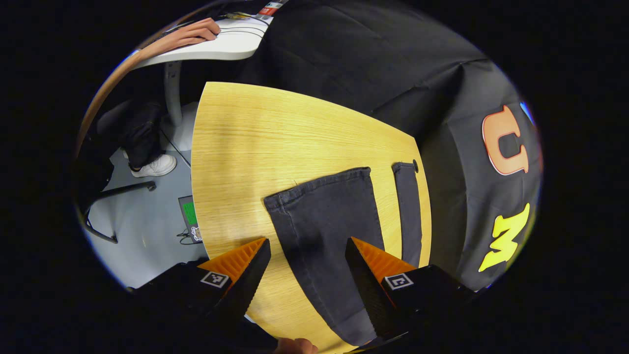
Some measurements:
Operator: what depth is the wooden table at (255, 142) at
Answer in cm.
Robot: around 16.9cm
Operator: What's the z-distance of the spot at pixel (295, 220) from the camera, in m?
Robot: around 0.176m
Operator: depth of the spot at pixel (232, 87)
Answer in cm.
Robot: around 15.9cm
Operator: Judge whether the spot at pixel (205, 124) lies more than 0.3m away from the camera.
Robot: no
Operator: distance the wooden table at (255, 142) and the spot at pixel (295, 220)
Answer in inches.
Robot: around 4.4in
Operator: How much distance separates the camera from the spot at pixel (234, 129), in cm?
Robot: around 15.6cm
